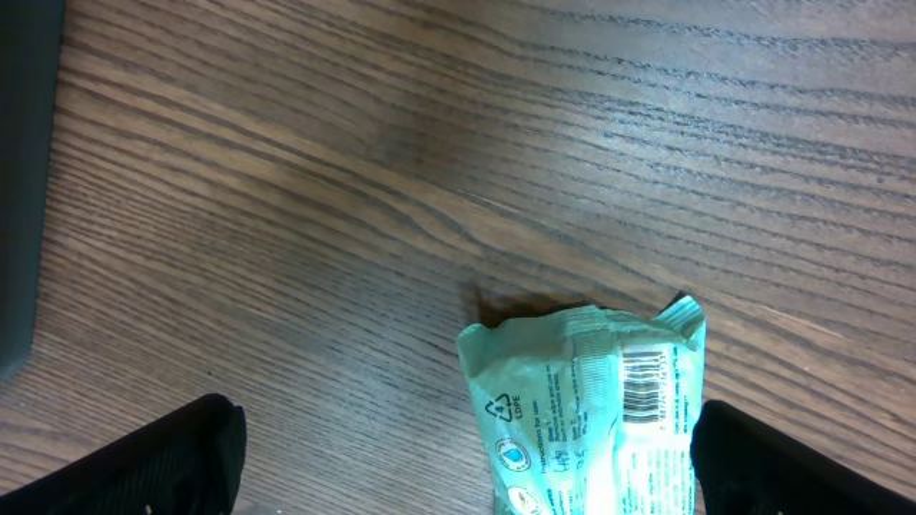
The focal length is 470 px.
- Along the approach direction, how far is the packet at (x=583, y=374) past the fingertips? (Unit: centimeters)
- 5.0 cm
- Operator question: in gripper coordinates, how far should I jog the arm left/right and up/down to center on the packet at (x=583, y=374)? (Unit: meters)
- 0.041 m to the right, 0.029 m down
